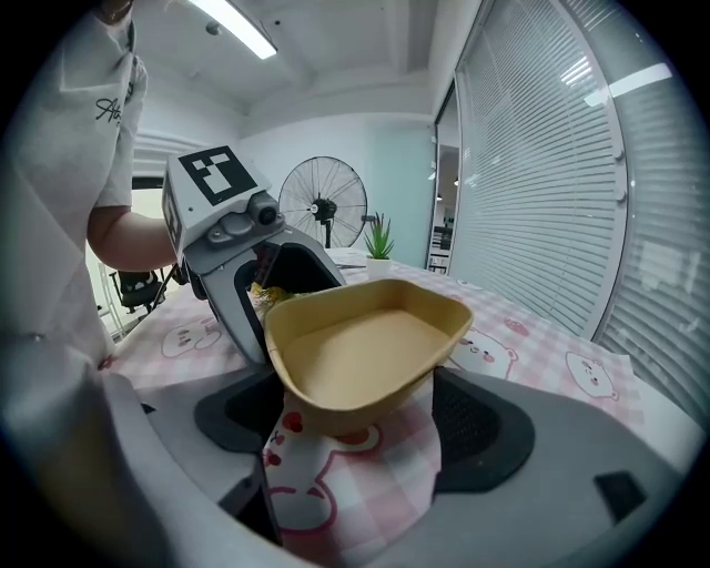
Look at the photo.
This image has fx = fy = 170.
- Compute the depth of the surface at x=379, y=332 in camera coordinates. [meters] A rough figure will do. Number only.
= 0.13
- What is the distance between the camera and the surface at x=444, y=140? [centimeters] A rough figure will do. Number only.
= 160
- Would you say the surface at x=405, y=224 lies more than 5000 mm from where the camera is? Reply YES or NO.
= NO
